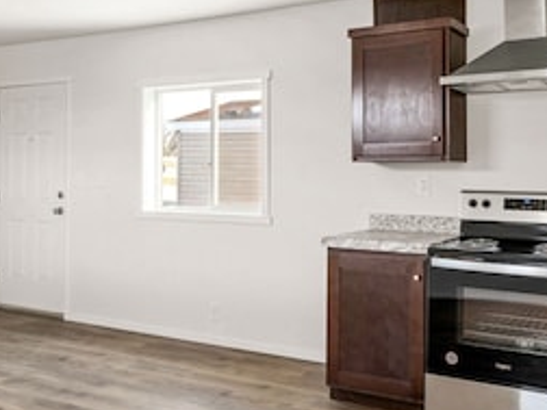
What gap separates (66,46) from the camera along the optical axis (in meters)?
5.89

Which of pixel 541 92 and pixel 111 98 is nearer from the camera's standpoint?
pixel 541 92

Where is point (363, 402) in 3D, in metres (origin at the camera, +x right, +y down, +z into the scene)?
(0.52, 1.10, 3.72)

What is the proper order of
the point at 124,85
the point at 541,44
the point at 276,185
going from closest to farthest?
the point at 541,44 < the point at 276,185 < the point at 124,85

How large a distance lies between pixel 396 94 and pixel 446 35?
0.43 meters

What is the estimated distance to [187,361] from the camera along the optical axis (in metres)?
4.64

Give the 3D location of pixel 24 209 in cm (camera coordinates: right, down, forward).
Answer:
(-223, 2, 626)

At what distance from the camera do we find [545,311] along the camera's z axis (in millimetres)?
3047

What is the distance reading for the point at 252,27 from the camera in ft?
15.6

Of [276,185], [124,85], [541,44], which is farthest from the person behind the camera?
[124,85]

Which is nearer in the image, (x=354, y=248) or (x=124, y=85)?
(x=354, y=248)

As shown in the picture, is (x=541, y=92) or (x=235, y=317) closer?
(x=541, y=92)

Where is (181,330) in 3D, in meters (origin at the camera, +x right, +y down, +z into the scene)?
(-0.69, 0.97, 5.26)

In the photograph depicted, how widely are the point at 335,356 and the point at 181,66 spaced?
8.63ft

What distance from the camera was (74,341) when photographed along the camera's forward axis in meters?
5.22

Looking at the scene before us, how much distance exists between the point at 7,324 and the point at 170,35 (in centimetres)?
278

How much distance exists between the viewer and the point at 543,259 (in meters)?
3.02

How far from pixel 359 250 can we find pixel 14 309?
13.1 feet

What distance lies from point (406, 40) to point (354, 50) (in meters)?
0.34

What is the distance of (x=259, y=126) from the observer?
15.9ft

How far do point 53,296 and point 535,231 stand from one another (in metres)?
4.28

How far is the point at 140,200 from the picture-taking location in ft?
17.9

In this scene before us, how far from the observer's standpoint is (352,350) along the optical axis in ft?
12.1
